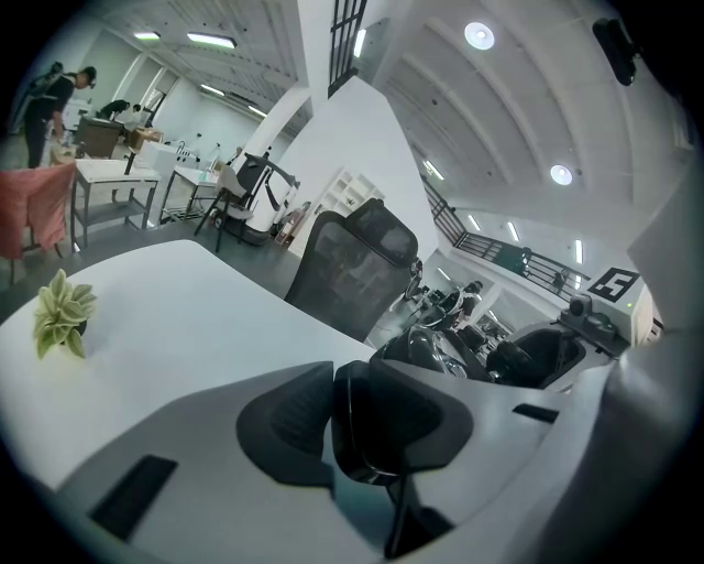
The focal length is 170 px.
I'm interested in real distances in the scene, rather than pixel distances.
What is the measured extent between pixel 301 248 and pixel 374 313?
2561mm

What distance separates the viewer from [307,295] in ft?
2.196

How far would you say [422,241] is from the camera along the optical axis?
149.81 inches

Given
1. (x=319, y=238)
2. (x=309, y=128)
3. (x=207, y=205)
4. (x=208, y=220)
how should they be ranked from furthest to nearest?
(x=309, y=128), (x=207, y=205), (x=208, y=220), (x=319, y=238)

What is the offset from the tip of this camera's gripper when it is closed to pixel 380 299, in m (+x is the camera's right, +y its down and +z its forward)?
(0.137, 0.054, 0.667)

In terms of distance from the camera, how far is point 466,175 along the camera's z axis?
500.2 cm

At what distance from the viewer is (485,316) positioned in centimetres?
386.0

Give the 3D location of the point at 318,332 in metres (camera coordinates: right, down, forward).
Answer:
(-0.081, 0.145, 0.417)

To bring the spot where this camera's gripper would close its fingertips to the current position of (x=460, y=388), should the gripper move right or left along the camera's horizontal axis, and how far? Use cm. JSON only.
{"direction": "right", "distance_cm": 4.0}

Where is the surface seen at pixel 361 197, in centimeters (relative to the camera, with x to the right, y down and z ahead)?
(24.1, -159.6, 319.5)

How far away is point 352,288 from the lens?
2.372ft

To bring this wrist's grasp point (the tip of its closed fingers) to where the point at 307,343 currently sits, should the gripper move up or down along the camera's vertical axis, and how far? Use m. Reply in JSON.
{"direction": "down", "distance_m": 0.100}

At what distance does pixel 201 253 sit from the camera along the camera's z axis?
0.336 metres

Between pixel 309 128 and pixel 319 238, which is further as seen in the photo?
pixel 309 128

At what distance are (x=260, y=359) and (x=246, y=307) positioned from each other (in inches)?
4.91

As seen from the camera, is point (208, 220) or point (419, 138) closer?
point (208, 220)

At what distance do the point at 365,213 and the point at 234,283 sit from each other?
0.504 metres

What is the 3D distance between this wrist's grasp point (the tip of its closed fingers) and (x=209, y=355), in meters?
0.244

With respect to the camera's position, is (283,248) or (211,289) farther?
(283,248)

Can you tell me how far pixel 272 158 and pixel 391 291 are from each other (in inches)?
209.41

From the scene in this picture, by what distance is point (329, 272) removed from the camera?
2.215ft

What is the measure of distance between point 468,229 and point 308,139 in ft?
20.587

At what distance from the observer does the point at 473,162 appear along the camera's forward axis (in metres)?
4.362

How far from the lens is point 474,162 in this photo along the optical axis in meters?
4.337

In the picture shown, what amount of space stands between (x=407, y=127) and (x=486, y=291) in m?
6.389

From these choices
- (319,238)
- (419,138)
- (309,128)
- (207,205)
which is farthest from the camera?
(419,138)

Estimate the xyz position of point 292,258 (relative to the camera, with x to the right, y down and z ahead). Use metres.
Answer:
(-0.987, -0.310, 2.775)
